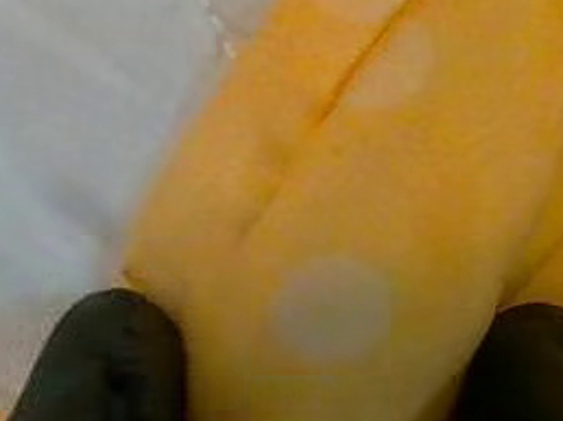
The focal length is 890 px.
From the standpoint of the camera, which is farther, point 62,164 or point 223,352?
point 62,164

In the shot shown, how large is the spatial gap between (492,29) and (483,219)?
17 millimetres

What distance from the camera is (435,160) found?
0.260 feet

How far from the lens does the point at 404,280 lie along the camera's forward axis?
7.7cm

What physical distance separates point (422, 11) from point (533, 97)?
0.013 m

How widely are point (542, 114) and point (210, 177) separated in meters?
0.032

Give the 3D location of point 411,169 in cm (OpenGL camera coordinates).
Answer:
(1.1, 0.4, -7.9)

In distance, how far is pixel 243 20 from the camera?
3.92 inches

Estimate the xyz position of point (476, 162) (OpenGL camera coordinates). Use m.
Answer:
(0.017, 0.004, -0.080)

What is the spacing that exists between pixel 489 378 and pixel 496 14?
1.30 inches

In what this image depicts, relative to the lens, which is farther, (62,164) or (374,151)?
(62,164)

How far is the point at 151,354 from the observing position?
76mm

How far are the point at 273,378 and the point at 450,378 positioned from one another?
16 mm

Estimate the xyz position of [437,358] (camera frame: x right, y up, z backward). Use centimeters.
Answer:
(1.4, -1.3, -7.7)

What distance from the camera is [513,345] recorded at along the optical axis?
79mm

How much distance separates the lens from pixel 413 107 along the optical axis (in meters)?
0.081

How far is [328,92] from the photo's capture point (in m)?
0.088

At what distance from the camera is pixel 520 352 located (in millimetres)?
78

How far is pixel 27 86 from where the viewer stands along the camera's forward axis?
0.100 metres
